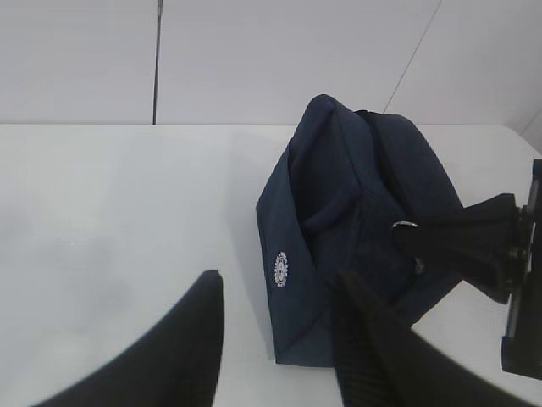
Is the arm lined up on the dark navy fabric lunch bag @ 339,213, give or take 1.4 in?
No.
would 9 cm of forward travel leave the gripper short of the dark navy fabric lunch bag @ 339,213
Yes.
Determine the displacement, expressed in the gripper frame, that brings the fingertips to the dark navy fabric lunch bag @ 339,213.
Right 2.0 in, down 2.4 in, forward 7.7 in.
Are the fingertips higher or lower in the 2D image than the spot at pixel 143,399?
Higher.
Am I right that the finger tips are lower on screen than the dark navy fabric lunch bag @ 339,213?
Yes.
